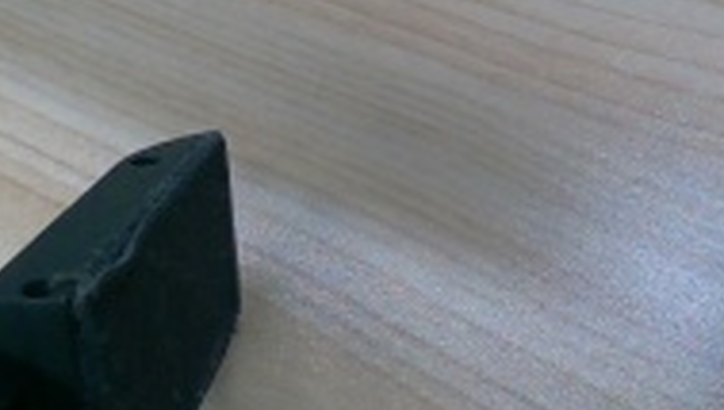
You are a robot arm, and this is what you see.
Input: Let me know the depth of the spot at pixel [86, 243]. Answer in m. Number only.
Output: 0.070
Input: Let me know the depth of the spot at pixel [254, 362]. Answer in m. Number only.
Output: 0.105
Input: Let me know the depth of the spot at pixel [216, 408]. Answer in m. Number only.
Output: 0.103
Input: Let me know the depth of the spot at pixel [645, 166]. Answer in m. Number only.
Output: 0.110
